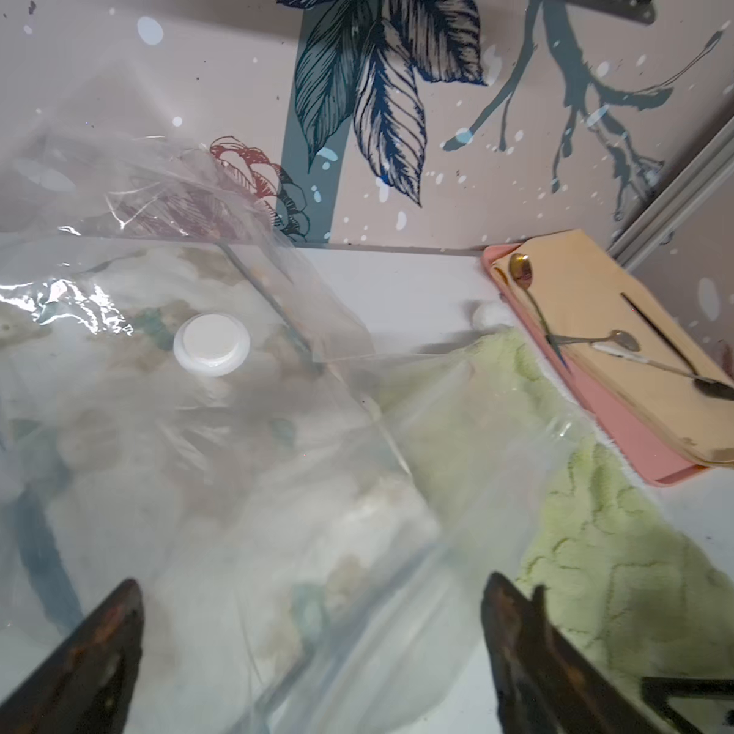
<question>Should a rope on the round white valve cap at (211, 345) be pulled leftwards to centre it in the frame?</question>
<answer>no</answer>
<question>From which side should air be blown at the round white valve cap at (211, 345) to move it away from the photo's middle, right or left?</question>
<answer>right</answer>
